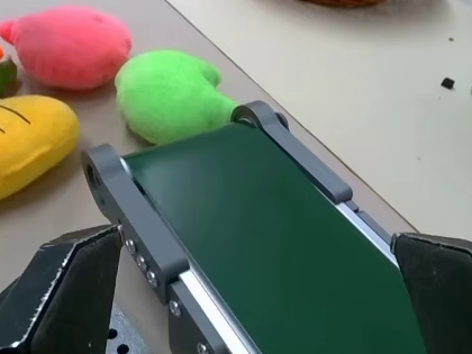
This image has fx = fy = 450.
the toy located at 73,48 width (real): 9.0 cm
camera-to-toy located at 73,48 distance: 34.6 cm
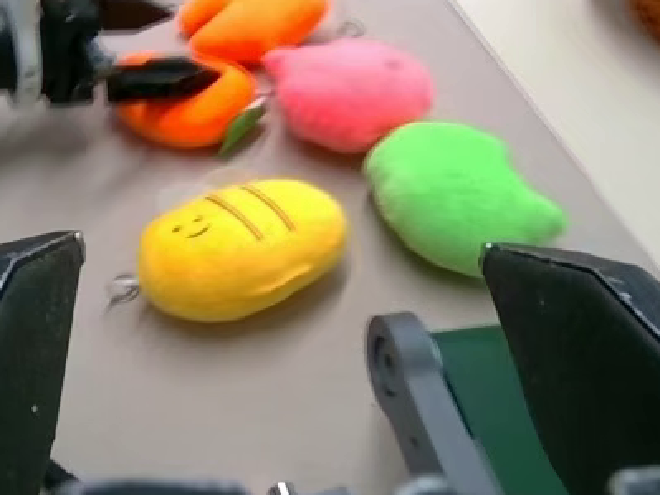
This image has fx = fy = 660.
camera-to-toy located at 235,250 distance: 29.0 cm
